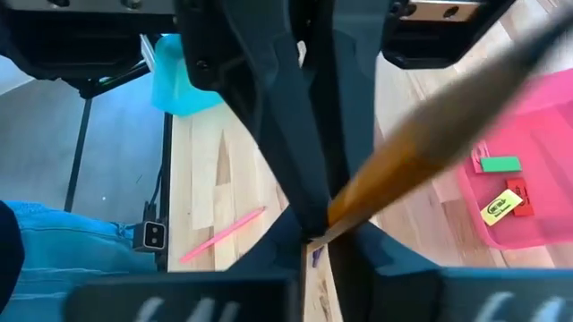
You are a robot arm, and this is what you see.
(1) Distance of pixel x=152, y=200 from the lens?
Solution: Its depth is about 21.2 inches.
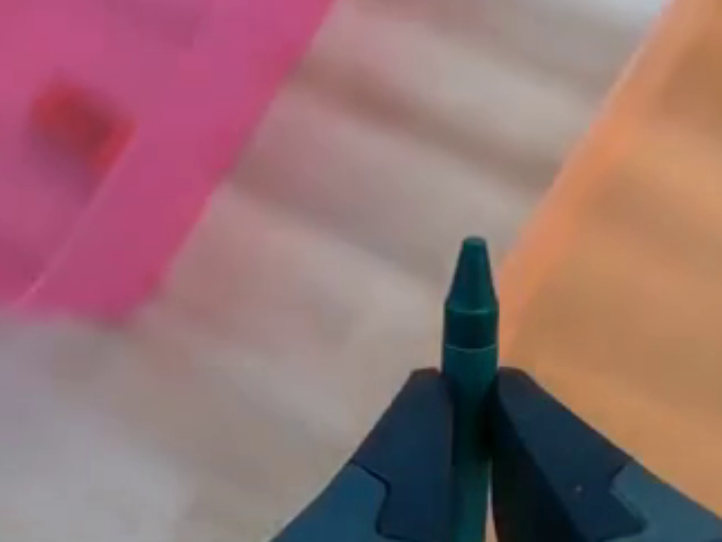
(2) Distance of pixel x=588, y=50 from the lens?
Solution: Its depth is about 10.3 inches.
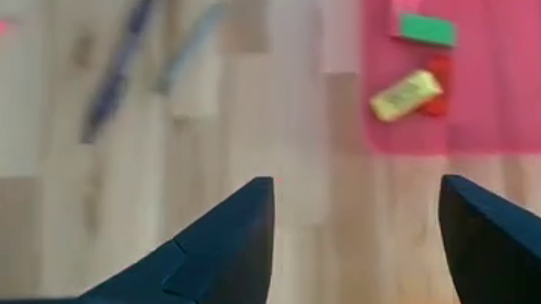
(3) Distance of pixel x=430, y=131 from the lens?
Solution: Its depth is about 15.0 inches.
